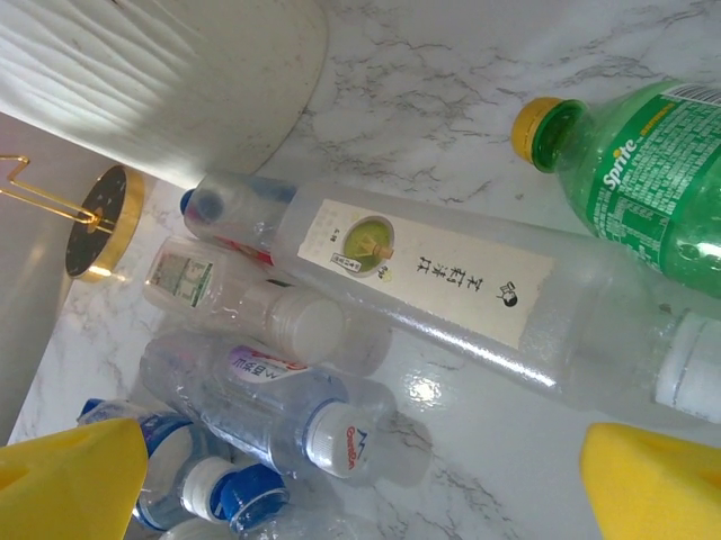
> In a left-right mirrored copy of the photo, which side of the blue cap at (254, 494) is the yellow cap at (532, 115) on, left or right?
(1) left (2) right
(1) left
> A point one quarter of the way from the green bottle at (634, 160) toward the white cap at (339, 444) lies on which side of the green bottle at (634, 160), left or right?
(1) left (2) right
(1) left
